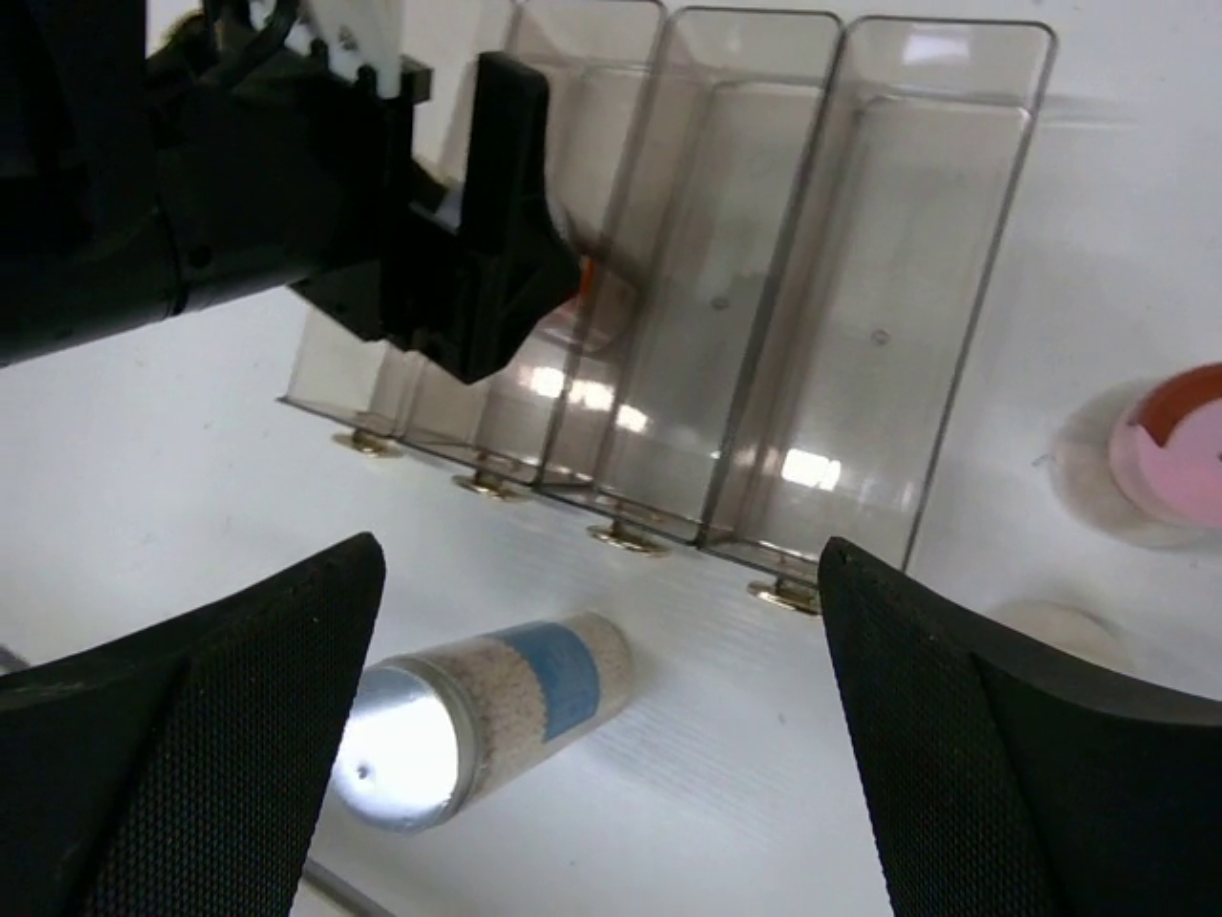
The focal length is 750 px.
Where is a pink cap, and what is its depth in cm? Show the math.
Pixel: (1165, 457)
Endpoints: (1165, 383), (1165, 520)
Apparent size = 520 - 383 = 137 px
Physical size ≈ 4.0 cm
Depth = focal length × physical size / apparent size = 750 × 4.0 / 137 = 21.9 cm
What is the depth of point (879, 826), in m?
0.11
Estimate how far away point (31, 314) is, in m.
0.16
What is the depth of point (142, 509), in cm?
52.8
